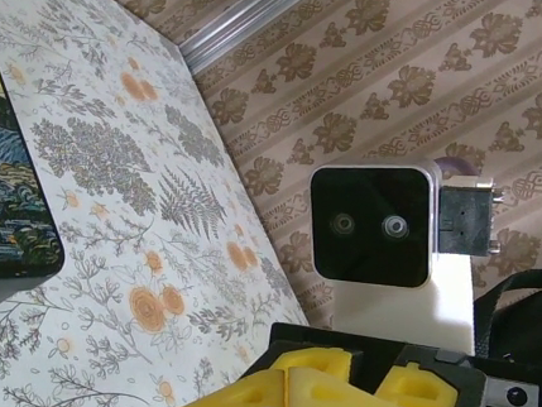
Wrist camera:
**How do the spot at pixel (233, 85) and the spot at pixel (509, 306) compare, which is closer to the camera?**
the spot at pixel (509, 306)

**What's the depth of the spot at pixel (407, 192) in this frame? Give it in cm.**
15.7 cm

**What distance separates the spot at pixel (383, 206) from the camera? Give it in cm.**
16.1 cm

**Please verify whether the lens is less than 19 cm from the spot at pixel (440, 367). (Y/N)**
Y

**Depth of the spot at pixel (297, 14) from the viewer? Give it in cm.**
82.8 cm

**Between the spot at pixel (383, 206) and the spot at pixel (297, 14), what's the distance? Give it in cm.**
73.9 cm

